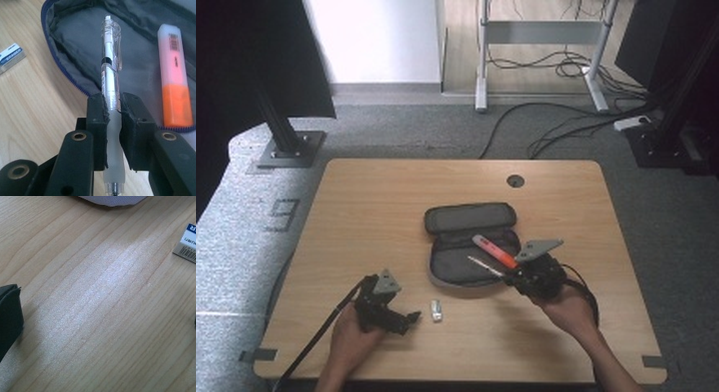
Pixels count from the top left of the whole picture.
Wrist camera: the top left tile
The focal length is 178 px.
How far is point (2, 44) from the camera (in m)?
0.230
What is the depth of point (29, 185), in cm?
5.1
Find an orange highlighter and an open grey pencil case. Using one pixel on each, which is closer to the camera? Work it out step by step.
Orange highlighter: at (174, 78), depth ≈ 17.4 cm
Open grey pencil case: at (153, 37), depth ≈ 21.8 cm
Compare the depths: 17.4 < 21.8
Closer to the camera: orange highlighter
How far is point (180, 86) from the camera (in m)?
0.170
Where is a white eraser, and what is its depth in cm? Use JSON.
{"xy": [6, 60], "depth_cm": 20.4}
